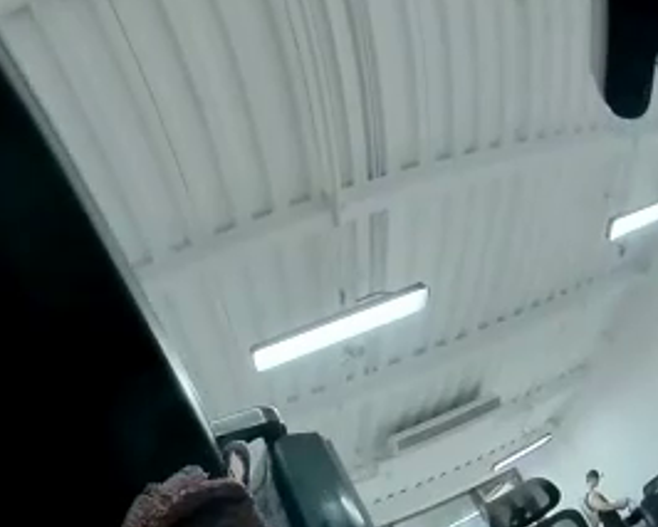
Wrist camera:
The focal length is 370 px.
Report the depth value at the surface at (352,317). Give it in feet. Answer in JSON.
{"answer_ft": 7.3}
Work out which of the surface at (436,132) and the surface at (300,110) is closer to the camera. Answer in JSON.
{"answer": "surface at (300,110)"}
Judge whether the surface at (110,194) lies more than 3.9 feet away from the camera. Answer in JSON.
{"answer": true}
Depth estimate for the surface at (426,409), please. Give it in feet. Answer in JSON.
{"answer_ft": 12.3}
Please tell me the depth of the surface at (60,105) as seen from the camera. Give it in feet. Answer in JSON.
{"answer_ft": 4.7}
